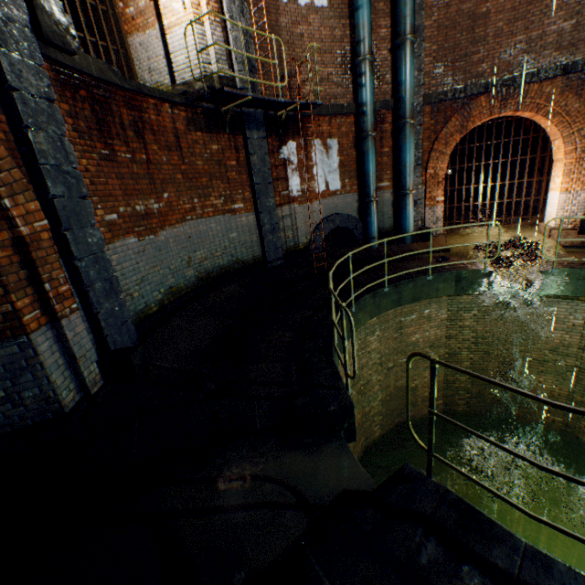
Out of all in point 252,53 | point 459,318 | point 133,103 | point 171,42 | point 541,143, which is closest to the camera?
point 133,103

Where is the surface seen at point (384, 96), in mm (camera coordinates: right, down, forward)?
(2984, -6368, 9500)

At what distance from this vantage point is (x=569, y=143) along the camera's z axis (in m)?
8.71

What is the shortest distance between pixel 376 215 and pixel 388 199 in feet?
3.01

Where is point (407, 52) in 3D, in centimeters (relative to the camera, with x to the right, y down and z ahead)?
(339, -709, 865)

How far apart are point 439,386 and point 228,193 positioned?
879cm

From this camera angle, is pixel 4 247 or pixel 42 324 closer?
pixel 4 247

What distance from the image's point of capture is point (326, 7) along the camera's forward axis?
8.45 m

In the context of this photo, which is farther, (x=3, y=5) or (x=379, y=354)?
(x=379, y=354)

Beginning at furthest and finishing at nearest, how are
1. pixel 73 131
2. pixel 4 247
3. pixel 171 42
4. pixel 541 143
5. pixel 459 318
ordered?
pixel 541 143 → pixel 459 318 → pixel 171 42 → pixel 73 131 → pixel 4 247

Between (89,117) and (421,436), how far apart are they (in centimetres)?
1213

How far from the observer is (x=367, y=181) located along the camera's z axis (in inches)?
384

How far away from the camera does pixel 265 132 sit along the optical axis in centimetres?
838

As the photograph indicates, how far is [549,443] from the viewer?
8.85 metres

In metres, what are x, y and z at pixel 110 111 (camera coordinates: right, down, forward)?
(-3.09, -3.06, 4.95)

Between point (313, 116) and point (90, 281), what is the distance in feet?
26.6

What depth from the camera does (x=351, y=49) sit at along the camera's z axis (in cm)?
895

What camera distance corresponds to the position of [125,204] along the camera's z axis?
519 centimetres

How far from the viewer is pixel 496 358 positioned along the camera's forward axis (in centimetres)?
884

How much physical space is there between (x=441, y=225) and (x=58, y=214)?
11163 mm

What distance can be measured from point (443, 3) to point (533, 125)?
668 cm

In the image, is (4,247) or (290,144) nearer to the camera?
(4,247)

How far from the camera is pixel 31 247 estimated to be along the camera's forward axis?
326 centimetres
